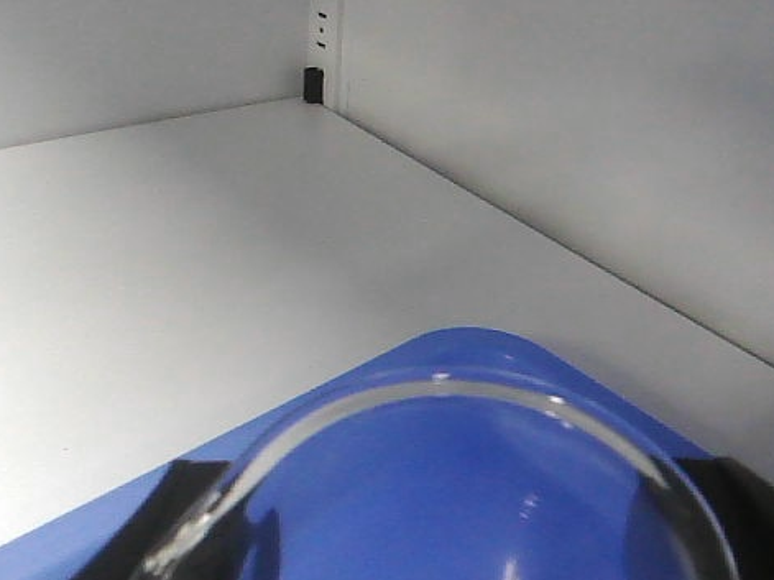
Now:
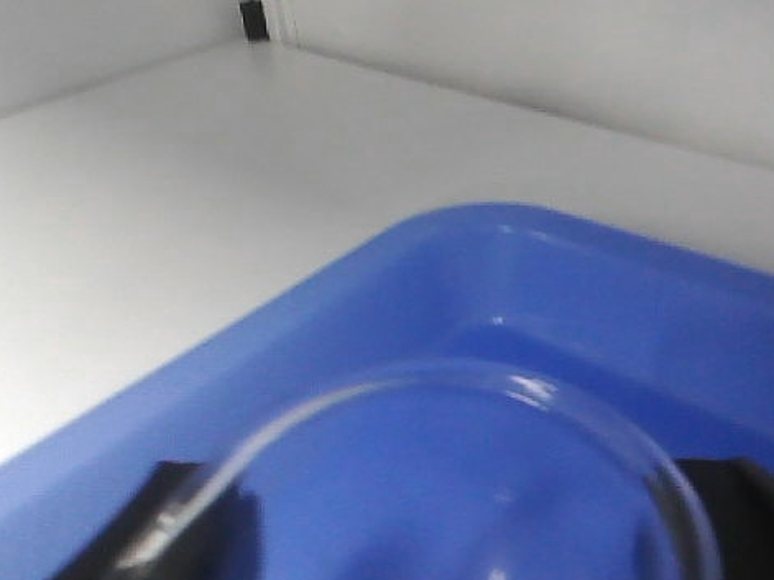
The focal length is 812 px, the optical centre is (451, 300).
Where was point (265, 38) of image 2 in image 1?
[320, 103]
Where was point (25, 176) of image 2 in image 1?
[103, 197]
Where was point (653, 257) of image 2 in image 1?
[610, 406]
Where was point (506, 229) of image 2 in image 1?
[505, 357]
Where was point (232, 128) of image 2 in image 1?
[284, 190]
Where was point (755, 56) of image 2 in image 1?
[722, 242]
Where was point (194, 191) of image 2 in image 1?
[248, 245]
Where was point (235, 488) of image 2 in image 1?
on the gripper
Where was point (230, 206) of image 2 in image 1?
[278, 267]
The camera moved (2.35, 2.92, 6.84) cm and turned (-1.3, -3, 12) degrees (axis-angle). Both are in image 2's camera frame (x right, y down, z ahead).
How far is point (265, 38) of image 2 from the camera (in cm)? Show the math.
In image 1: (320, 103)
Lens distortion: small
With the camera's turn undone = (320, 103) rotated by (1.3, 3, -12) degrees = (323, 112)
Parallax in y = 112 − 38 = 74 px
Pixels from centre = 112 − 300 = -188 px
Depth = (focal length × move down − pixels from centre × move ahead) / parallax = (812 × 2.92 − (-188) × 6.84) / 74 = (2371.04 − (-1285.92)) / 74 = 3656.96 / 74 = 49.4 cm
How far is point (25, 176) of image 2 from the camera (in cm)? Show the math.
In image 1: (103, 197)
Lens distortion: small
With the camera's turn undone = (103, 197) rotated by (1.3, 3, -12) degrees = (136, 250)
Parallax in x = 136 − 25 = 111 px
Pixels from centre = 136 − 451 = -315 px
Depth = (focal length × move right − pixels from centre × move ahead) / parallax = (812 × 2.35 − (-315) × 6.84) / 111 = (1908.2 − (-2154.6)) / 111 = 4062.8 / 111 = 36.6 cm
